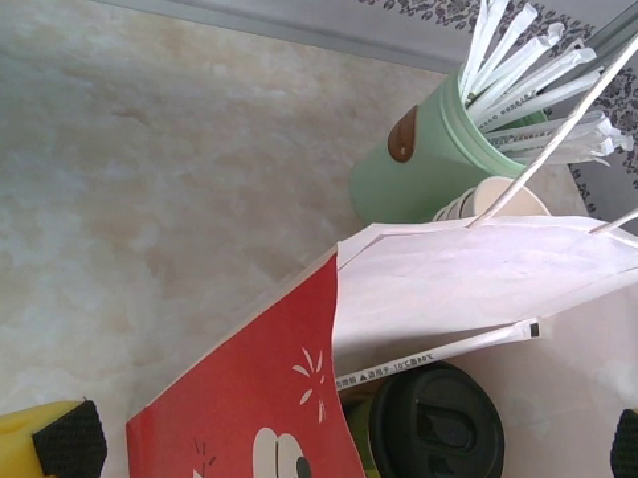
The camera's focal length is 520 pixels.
Query: In the camera view, which side of the round black plastic lid, left or right, faces toward the gripper? Format: JSON
Result: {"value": "left"}
Query: Suppose the round black plastic lid were carried across to the other side of the gripper. Would the gripper then be to the right of it, as the camera sees it? Format: JSON
Result: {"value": "yes"}
Query: A vertical line starts at the photo's centre and slides sideways. To reach a side edge without ever crossing the paper bag at (522, 303), which way should it slide, right or left? Format: JSON
Result: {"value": "left"}
